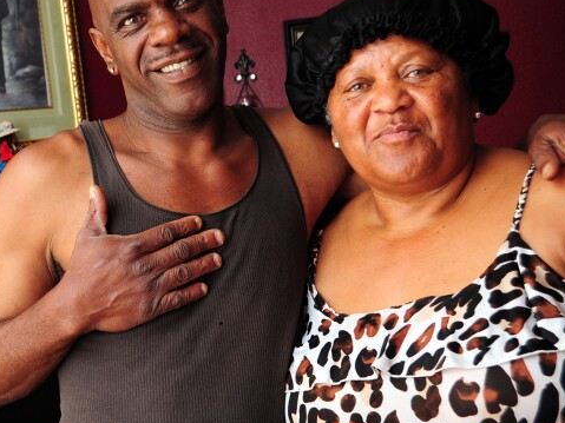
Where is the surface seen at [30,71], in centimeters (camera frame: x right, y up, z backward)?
(-112, 62, -419)

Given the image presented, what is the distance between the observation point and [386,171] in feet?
4.57

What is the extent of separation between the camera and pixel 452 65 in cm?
140

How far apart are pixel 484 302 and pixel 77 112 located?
10.9ft

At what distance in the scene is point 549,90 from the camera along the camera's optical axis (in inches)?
158

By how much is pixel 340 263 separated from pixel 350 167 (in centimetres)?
21

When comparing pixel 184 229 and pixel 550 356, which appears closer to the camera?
pixel 550 356

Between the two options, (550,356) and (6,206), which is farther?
(6,206)

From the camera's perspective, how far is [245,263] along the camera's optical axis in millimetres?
1443

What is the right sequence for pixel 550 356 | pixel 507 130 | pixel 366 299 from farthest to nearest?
pixel 507 130, pixel 366 299, pixel 550 356

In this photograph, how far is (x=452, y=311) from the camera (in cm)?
127

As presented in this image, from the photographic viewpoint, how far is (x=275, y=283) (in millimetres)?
1459

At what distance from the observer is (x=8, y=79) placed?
4.13 meters

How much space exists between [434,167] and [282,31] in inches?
120

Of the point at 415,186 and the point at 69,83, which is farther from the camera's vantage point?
the point at 69,83

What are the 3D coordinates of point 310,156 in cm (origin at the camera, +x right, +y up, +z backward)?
(5, 9, -160)

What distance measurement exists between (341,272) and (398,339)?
212mm

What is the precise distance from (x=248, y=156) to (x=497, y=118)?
2.70 metres

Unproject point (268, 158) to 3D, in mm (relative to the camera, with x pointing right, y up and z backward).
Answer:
(-24, 87, -1572)

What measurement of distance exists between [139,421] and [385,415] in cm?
37

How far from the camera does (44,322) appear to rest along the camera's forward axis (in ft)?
4.49

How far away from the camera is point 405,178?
139 centimetres

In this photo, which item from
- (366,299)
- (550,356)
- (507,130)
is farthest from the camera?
(507,130)
